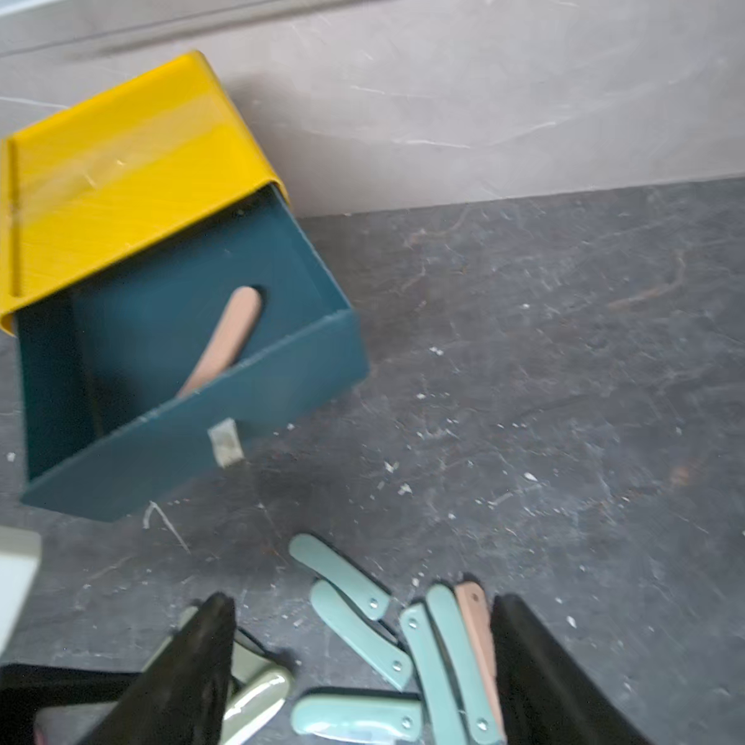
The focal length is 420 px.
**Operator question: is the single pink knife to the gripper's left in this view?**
yes

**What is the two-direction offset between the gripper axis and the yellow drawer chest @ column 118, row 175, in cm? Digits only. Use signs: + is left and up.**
17.6, 7.3

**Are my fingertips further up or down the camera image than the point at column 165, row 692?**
up

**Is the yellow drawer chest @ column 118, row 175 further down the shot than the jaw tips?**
no

